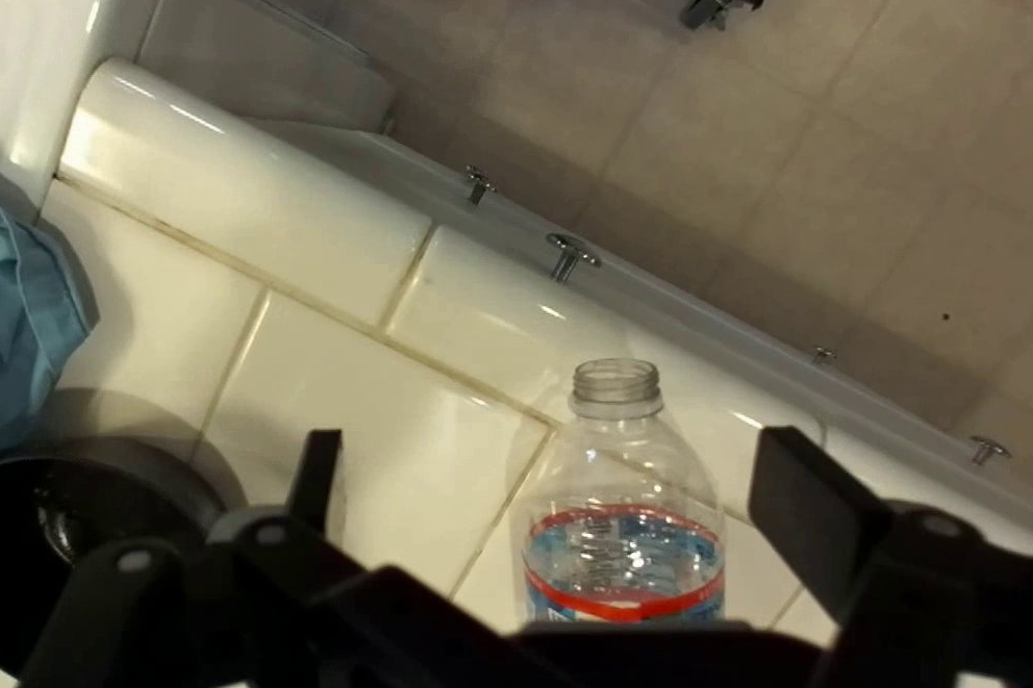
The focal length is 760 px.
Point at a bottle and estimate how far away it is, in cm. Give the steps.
Position in the image: (620, 515)
Edges: (530, 490), (714, 490)
Size in the image = 714 - 530 = 184 px
Physical size ≈ 5.8 cm
Distance = focal length × physical size / size in the image = 760 × 5.8 / 184 = 24.0 cm
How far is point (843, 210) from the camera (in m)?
1.136
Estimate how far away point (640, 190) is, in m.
1.154
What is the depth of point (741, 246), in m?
1.163
